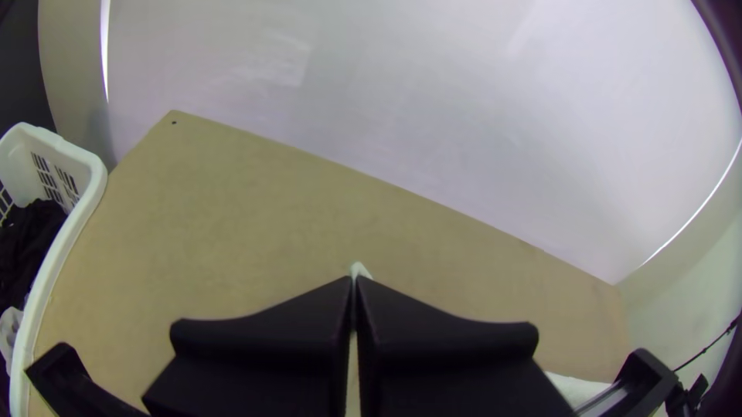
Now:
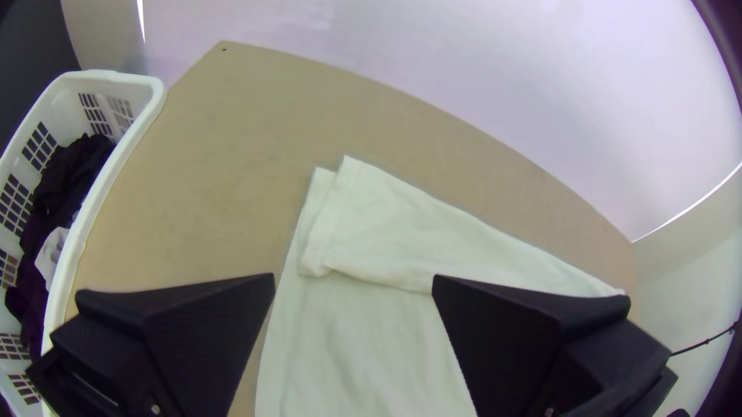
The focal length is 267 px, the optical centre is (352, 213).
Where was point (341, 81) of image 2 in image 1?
[307, 167]
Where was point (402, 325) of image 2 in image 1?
out of view
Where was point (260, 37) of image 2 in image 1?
[220, 102]
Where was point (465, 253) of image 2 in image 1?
hidden
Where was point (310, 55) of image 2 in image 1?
[273, 126]
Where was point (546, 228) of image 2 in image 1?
[540, 310]
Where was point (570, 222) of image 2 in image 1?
[562, 294]
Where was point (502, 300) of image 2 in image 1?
on the gripper
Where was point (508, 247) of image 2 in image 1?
hidden
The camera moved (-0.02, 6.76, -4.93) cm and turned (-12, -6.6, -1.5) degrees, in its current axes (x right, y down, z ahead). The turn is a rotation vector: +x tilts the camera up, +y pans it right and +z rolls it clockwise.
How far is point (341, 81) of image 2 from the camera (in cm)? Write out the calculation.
Match in image 1: (307, 167)
Lens distortion: too large to triangulate
Depth by eye ≈ 34.3 cm
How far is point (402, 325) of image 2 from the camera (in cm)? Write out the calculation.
Match in image 1: out of view, so can't triangulate
Depth by eye ≈ 22.9 cm
